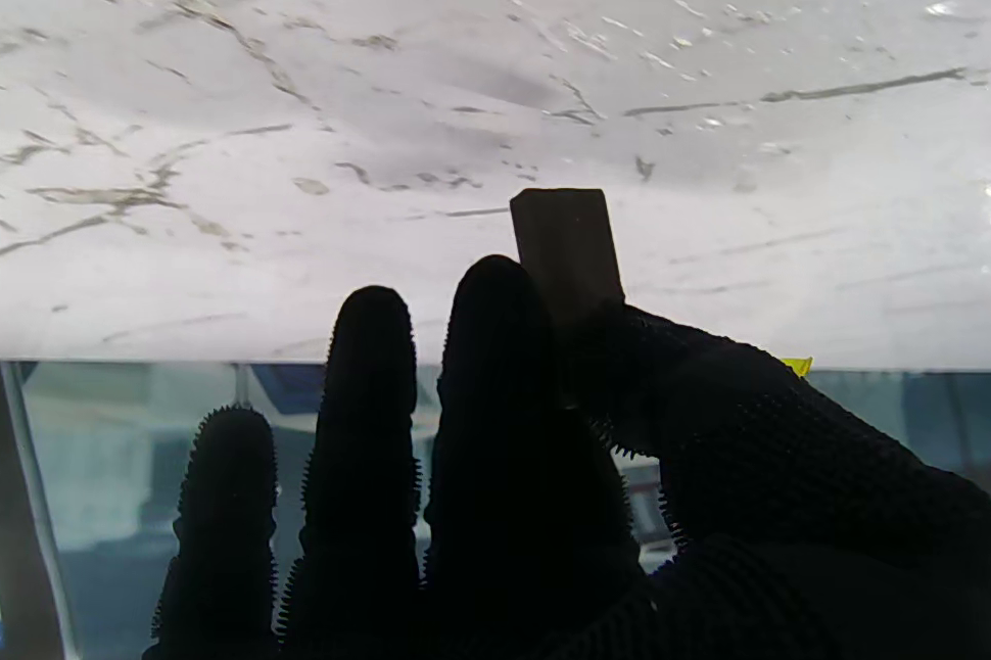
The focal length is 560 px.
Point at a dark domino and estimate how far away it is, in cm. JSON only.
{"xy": [566, 251], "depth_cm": 11.2}
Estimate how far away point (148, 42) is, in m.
0.094
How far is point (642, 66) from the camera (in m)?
0.106
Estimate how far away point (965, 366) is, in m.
0.551
